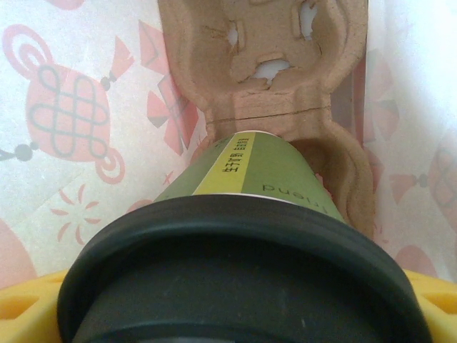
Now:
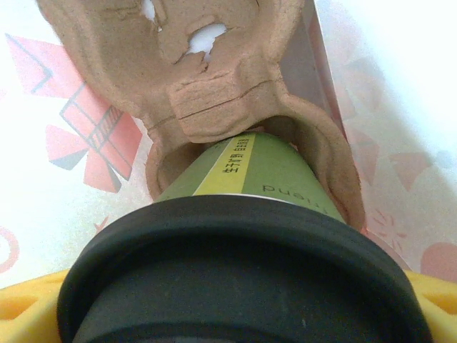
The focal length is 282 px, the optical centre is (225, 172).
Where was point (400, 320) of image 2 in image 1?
on the gripper
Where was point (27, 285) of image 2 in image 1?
on the gripper
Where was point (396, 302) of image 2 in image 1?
on the gripper
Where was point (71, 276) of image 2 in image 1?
on the gripper
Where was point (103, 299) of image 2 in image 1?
on the gripper
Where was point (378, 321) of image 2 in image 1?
on the gripper
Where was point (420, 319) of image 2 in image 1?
on the gripper
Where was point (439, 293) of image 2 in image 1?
on the gripper
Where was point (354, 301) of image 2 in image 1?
on the gripper
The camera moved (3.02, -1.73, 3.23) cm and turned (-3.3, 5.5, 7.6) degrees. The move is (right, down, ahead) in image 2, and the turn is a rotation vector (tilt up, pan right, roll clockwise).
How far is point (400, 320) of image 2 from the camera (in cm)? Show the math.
Same point in image 1: it moves with the camera, so can't triangulate
Depth ≈ 6.2 cm
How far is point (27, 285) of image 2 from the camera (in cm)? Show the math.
Same point in image 1: it moves with the camera, so can't triangulate
Depth ≈ 7.5 cm
